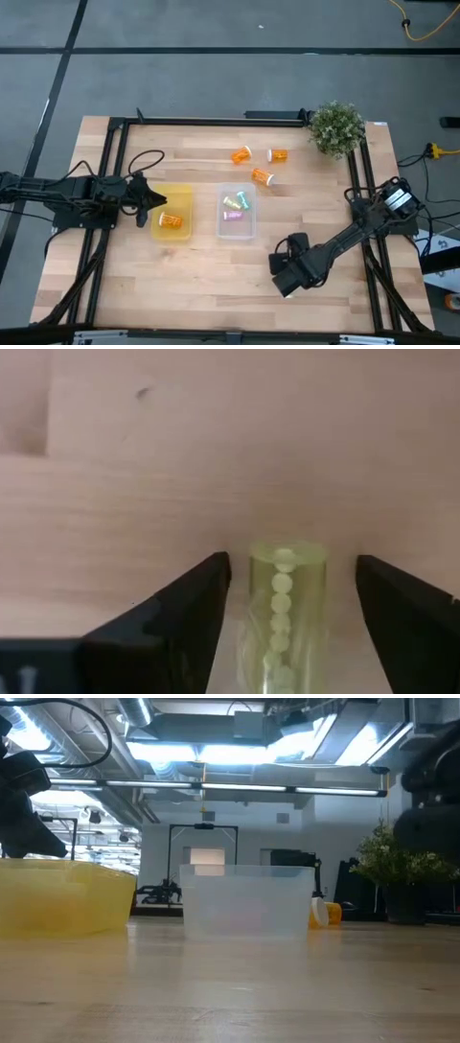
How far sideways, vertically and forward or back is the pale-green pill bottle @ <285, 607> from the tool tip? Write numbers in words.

zero centimetres left; one centimetre down; one centimetre back

